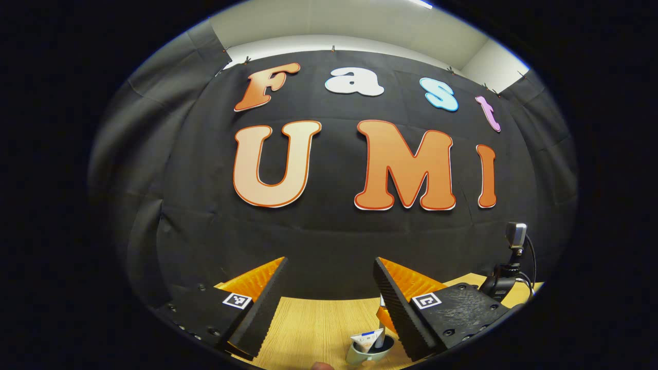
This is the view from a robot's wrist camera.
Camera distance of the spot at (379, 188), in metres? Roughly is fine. 0.47 m.
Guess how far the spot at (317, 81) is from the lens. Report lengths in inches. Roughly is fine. 22 in.
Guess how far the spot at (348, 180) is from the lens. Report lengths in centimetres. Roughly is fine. 48 cm.
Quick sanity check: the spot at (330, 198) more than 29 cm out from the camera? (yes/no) Yes.
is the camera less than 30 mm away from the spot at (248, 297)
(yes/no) No.
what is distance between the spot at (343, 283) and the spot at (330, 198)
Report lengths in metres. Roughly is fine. 0.32 m.
